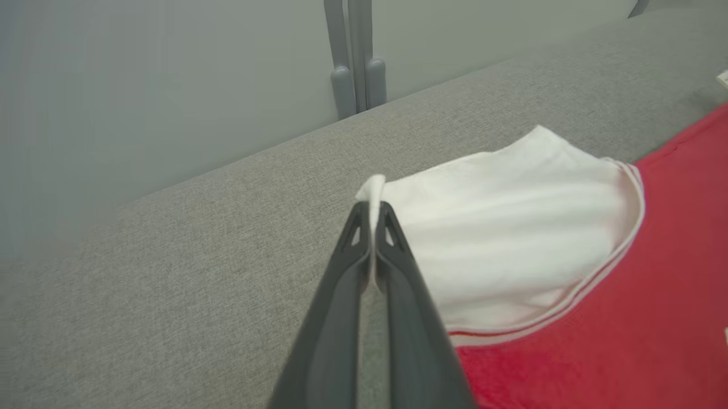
Operator: Measure the straight-line distance from the surface at x=141, y=96 to the surface at x=223, y=293.
Robot: 39.7 cm
Operator: I want to know how far the surface at x=223, y=293 is from the camera.
Robot: 17.3 cm
Operator: What's the camera's distance to the surface at x=214, y=347?
Robot: 15.5 cm
Operator: Tell me which of the surface at x=525, y=353 and the surface at x=382, y=51 sits nearer to the lens.
Robot: the surface at x=525, y=353
Operator: how far away is the surface at x=141, y=96 from the camera in this shot
Robot: 40.6 cm
